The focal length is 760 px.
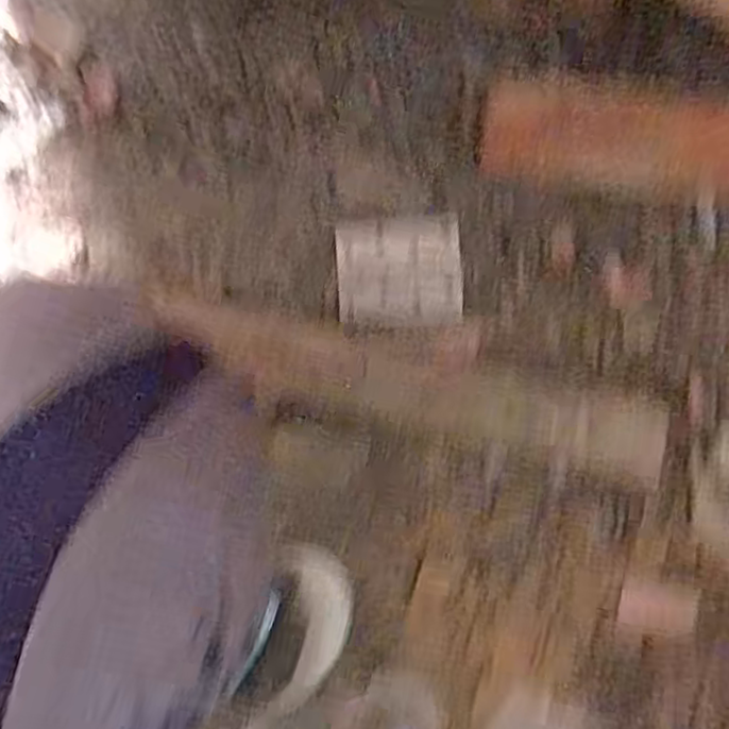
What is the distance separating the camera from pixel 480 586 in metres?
0.591

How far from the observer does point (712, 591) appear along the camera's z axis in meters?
0.577

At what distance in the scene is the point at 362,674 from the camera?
582 millimetres

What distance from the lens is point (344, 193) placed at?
604mm

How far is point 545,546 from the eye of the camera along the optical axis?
1.930 feet

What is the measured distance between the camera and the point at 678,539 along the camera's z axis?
57.9cm

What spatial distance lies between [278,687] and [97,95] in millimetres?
483

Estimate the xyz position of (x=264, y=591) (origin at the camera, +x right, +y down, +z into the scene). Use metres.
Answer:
(-0.079, 0.178, 0.593)

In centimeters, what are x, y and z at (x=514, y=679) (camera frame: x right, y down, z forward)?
(11.4, 23.9, 57.5)

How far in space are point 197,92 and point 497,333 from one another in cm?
30.5

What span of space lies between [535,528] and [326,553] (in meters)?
0.163

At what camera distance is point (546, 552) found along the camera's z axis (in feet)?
1.928

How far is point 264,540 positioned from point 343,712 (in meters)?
0.142

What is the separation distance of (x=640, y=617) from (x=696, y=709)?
78mm

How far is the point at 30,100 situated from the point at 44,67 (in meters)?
0.028

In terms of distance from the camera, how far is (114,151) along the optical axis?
0.614 m

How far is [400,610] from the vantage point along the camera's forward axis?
0.592 meters

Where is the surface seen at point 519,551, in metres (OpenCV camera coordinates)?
(0.120, 0.145, 0.590)
